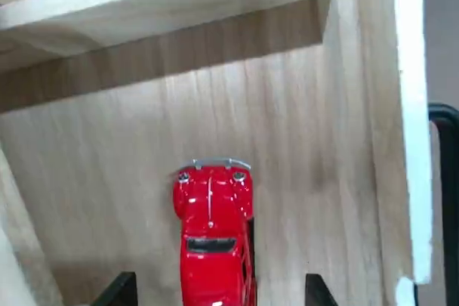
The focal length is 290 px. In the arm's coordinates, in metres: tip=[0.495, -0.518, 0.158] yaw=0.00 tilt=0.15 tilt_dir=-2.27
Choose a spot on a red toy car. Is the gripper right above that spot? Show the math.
Red toy car: at (214, 251)
Going straight down, the gripper lands at: (222, 278)
Gap right in the image ≈ -0.003 m
Gap up in the image ≈ 0.018 m
Image right, in the arm's axes = (cos(yaw), sin(yaw)) = (cos(0.00), sin(0.00)) = (1.000, 0.000)
Image up, in the arm's axes = (-sin(yaw), cos(yaw)) = (0.000, 1.000)
Move = gap right * image right + gap up * image up = -0.003 * (1.000, 0.000) + 0.018 * (0.000, 1.000) = (-0.003, 0.018) m
Goal = tip + move = (0.495, -0.518) + (-0.003, 0.018) = (0.492, -0.500) m
Distance to move = sqrt((-0.003)^2 + 0.018^2) = 0.018 m
Lined up (within 0.02 m)? 0.018 < 0.02, so yes
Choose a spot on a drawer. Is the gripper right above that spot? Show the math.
Drawer: at (297, 148)
Going straight down, the gripper lands at: (222, 278)
Gap right in the image ≈ 0.039 m
Gap up in the image ≈ 0.065 m
Image right, in the arm's axes = (cos(yaw), sin(yaw)) = (cos(0.00), sin(0.00)) = (1.000, 0.000)
Image up, in the arm's axes = (-sin(yaw), cos(yaw)) = (0.000, 1.000)
Move = gap right * image right + gap up * image up = 0.039 * (1.000, 0.000) + 0.065 * (0.000, 1.000) = (0.039, 0.065) m
Goal = tip + move = (0.495, -0.518) + (0.039, 0.065) = (0.534, -0.453) m
Distance to move = sqrt(0.039^2 + 0.065^2) = 0.076 m
Lined up (within 0.02 m)? 0.076 >= 0.02, so no
